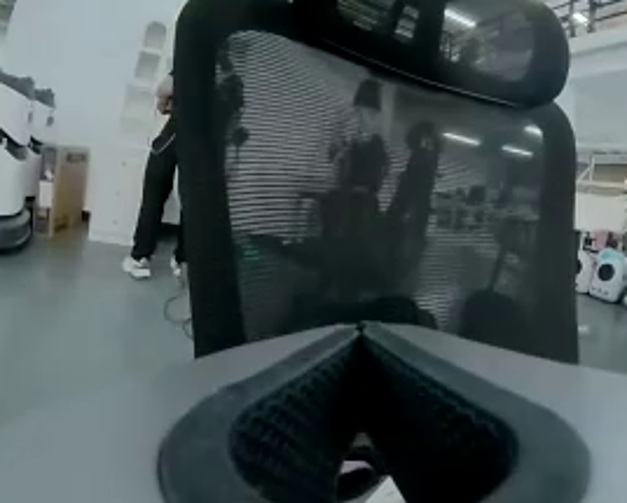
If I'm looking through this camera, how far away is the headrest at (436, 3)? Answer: ~28.4 centimetres
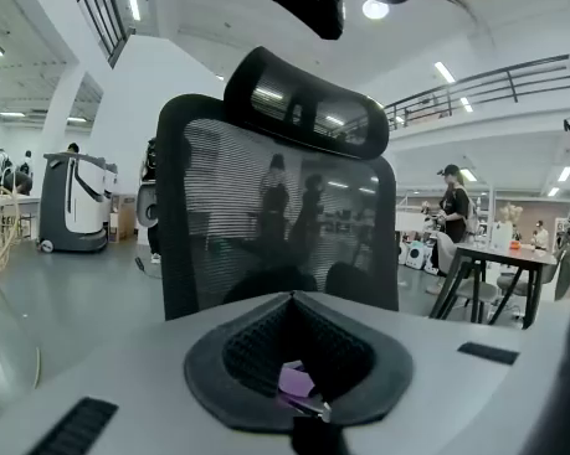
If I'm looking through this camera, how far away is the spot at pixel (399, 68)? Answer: ~371.4 centimetres
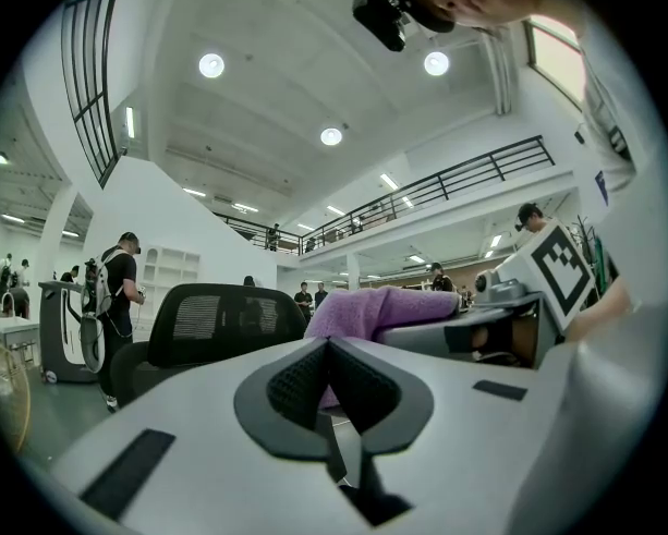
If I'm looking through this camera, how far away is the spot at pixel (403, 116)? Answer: ~318.1 centimetres
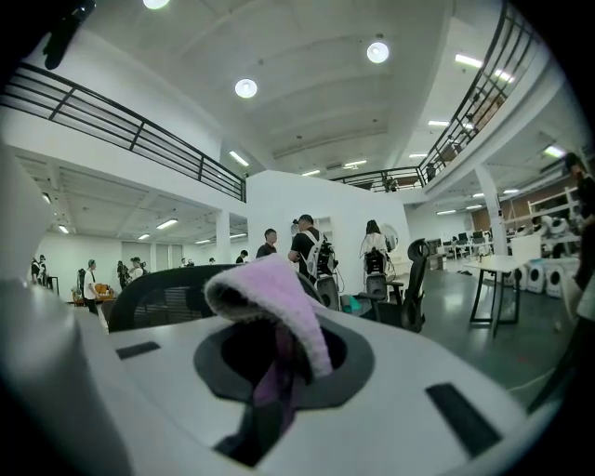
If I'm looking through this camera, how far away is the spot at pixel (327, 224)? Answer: ~285.5 centimetres
